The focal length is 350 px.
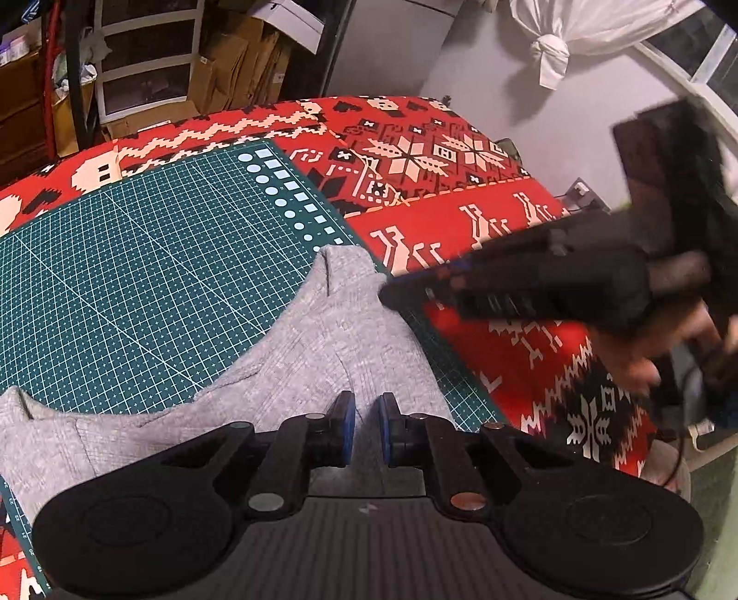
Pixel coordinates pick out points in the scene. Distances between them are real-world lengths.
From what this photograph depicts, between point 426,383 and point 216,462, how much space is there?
140 millimetres

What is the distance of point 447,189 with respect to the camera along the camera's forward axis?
1.117 feet

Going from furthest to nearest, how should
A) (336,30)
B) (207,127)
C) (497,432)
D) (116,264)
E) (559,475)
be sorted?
(336,30), (207,127), (116,264), (497,432), (559,475)

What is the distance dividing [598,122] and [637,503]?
1.389 meters

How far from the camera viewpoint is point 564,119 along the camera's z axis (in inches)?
38.88

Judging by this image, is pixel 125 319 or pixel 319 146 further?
pixel 319 146

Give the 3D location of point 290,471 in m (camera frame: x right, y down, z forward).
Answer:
(-0.017, 0.033, 0.069)

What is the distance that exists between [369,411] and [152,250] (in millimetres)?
181

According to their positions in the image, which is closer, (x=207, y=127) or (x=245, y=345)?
(x=245, y=345)

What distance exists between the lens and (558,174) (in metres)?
1.126

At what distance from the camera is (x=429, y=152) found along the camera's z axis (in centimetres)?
37.6

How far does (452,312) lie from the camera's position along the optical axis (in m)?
0.251

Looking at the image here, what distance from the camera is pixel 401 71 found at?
1.215 meters

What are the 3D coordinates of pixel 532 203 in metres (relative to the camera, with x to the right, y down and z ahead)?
(0.213, -0.154, 0.391)

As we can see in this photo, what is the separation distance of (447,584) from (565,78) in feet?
4.833

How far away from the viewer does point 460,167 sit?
1.242ft

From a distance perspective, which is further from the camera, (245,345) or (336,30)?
(336,30)

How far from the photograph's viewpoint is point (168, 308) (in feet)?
0.607

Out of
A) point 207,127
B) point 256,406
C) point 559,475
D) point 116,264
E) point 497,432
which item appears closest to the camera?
point 559,475

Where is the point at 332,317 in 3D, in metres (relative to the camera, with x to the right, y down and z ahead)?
(-0.021, -0.003, 0.192)

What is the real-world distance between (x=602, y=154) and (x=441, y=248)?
117.7 centimetres

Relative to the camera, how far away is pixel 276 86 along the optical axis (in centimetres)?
111.2

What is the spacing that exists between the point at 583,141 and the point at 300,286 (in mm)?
1315
